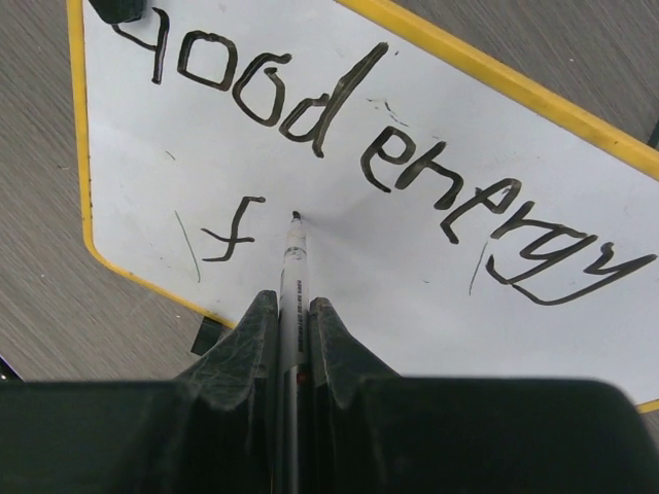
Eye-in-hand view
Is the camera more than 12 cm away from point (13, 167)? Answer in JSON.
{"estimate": true}
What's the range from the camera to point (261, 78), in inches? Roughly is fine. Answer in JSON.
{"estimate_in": 6}
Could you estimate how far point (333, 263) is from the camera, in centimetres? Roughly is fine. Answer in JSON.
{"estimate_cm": 21}
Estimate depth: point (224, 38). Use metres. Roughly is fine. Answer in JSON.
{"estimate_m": 0.14}
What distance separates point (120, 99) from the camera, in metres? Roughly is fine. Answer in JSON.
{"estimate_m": 0.17}
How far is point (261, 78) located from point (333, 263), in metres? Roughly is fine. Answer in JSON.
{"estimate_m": 0.09}
